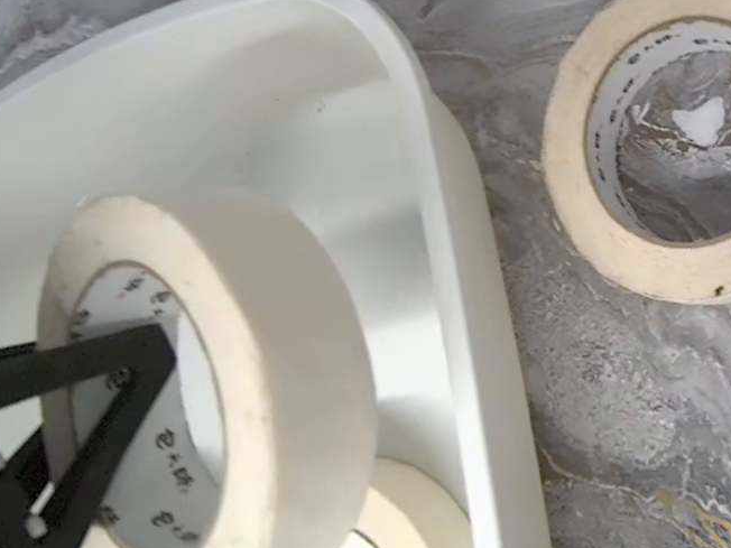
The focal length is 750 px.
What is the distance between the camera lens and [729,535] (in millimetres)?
273

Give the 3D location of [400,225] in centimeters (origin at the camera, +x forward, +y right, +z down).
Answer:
(36.5, 1.9, -2.2)

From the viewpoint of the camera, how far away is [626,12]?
10.77 inches

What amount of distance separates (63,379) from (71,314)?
2.5 centimetres

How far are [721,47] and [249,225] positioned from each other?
0.628 feet

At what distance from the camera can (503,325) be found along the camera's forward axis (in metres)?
0.299

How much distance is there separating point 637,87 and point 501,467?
0.514 ft

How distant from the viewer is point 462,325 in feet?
0.793

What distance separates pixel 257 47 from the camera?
35.9 centimetres

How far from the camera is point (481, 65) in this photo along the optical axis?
34.8 centimetres

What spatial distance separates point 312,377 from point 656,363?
0.148m

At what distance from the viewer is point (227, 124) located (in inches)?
16.97

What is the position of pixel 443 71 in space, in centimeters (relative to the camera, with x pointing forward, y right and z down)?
(36.0, 3.9, -9.2)

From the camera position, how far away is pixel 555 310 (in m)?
0.320

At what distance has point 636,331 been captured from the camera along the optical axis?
297mm

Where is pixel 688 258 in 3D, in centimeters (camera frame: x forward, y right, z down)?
(25.1, 11.5, -0.5)
